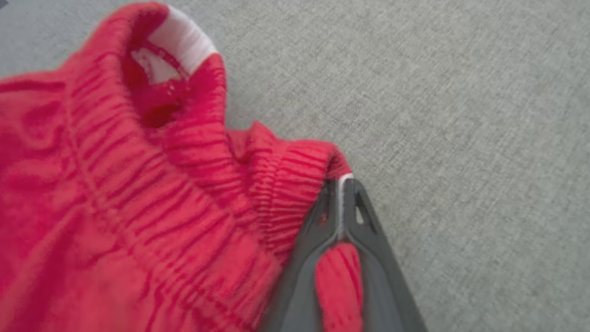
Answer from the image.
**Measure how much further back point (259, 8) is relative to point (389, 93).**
Close to 3.2 centimetres.

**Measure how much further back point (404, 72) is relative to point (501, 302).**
Close to 3.7 centimetres.

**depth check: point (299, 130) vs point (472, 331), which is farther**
Point (299, 130), it's more distant.

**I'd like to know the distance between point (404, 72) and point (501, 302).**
Looks like 9.0 centimetres.

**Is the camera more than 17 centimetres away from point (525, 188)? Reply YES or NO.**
NO

